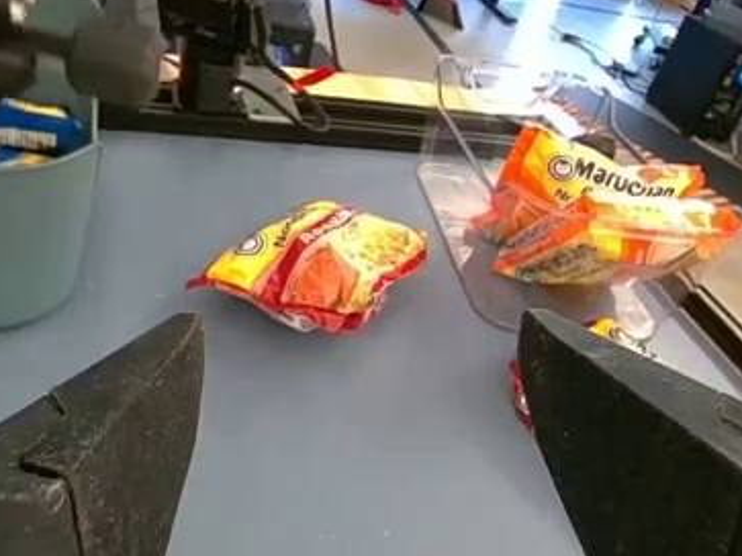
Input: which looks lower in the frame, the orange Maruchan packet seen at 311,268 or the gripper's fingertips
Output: the gripper's fingertips
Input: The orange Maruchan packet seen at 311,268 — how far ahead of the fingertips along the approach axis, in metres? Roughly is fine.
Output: 0.26
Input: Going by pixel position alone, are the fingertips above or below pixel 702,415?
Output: above
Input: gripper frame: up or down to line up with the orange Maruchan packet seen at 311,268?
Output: down
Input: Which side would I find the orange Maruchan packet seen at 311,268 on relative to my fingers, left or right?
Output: left
